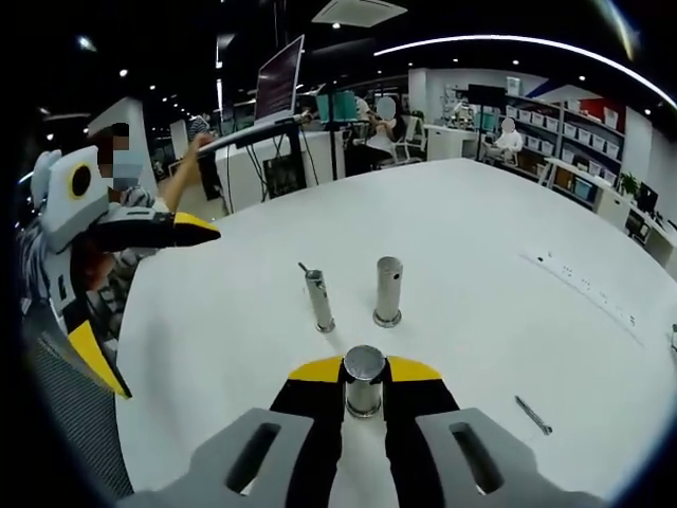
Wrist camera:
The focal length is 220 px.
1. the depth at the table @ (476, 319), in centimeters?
19.1
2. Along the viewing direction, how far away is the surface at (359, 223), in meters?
0.355
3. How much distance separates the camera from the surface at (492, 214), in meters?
0.378
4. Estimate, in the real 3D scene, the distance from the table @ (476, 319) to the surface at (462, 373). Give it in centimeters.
6.3
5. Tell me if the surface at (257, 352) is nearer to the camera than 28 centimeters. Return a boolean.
True
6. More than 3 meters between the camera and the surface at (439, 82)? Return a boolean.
True
